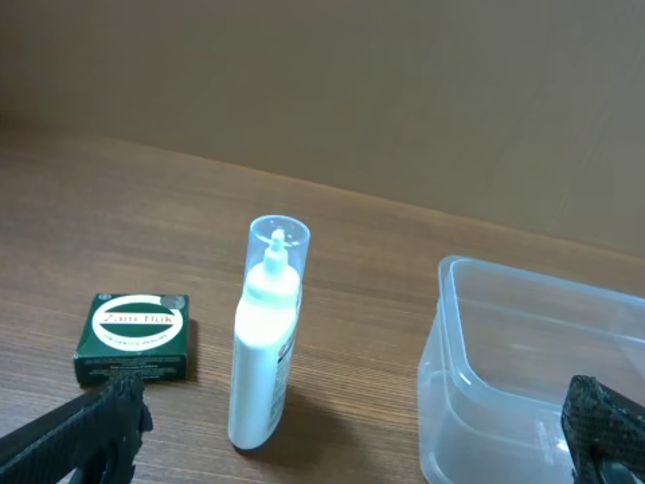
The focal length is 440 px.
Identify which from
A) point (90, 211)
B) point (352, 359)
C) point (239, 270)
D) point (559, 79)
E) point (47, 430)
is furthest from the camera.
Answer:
point (559, 79)

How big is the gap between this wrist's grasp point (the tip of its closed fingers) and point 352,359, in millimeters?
250

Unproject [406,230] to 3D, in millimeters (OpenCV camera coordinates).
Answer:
(106, -14, 541)

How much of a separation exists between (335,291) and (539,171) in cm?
34.4

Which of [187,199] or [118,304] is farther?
[187,199]

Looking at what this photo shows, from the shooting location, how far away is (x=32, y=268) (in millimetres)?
370

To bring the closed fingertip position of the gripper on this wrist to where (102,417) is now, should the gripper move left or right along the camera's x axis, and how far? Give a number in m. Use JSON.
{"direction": "left", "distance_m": 0.047}

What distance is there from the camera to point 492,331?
32.6 cm

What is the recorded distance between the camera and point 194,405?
0.927 ft

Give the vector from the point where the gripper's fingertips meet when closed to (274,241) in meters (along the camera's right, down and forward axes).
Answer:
(-0.029, -0.034, 0.113)

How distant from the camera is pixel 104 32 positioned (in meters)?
0.556

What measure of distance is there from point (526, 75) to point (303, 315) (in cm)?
39.1

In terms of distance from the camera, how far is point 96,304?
0.306 meters

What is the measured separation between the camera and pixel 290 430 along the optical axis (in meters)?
0.276

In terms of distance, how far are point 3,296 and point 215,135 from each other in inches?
13.14

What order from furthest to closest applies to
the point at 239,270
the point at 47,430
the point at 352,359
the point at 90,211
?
the point at 90,211
the point at 239,270
the point at 352,359
the point at 47,430

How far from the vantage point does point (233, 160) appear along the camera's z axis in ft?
2.021

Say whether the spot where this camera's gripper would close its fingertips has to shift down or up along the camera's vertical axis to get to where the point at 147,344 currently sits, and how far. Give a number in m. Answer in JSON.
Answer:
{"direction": "down", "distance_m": 0.031}

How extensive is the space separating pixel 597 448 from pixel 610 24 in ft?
1.807

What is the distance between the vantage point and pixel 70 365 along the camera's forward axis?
0.295m

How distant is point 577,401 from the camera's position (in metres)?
0.086

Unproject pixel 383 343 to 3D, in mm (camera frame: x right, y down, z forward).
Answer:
(51, 84, 358)

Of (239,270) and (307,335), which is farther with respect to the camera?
(239,270)

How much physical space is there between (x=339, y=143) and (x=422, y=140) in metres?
0.110

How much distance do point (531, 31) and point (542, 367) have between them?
0.376m

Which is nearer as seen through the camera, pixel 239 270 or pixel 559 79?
pixel 239 270

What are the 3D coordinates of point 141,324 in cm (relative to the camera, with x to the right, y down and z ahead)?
(-11.9, 5.5, 29.8)
